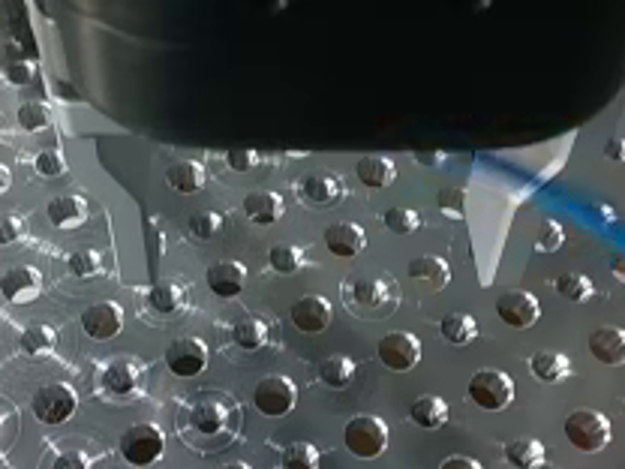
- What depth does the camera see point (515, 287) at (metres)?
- 0.204 m
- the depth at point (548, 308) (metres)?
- 0.203 m
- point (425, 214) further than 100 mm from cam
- yes
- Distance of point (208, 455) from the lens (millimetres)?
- 182 mm
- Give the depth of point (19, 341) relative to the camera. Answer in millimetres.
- 190 mm
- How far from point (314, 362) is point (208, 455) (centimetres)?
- 2.9 cm
